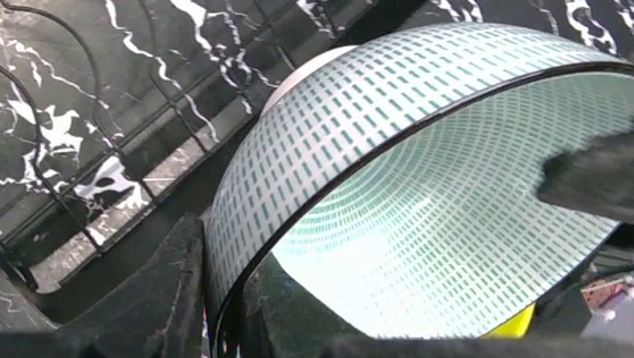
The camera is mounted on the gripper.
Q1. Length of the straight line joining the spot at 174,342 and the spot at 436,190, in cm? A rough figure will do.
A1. 11

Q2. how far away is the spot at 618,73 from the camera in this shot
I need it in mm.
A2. 115

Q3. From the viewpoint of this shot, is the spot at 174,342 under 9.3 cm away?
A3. Yep.

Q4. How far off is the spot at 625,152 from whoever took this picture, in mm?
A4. 106

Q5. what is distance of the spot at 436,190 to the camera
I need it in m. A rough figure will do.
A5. 0.17

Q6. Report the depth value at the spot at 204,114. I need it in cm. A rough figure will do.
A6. 31

